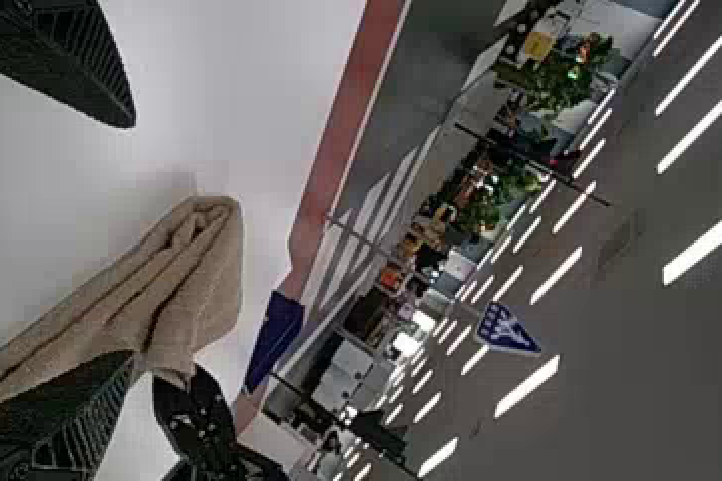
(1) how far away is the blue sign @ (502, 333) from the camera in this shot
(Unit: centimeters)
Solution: 328.0 centimeters
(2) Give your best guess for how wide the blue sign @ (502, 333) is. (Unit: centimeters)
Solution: 46.7 centimeters
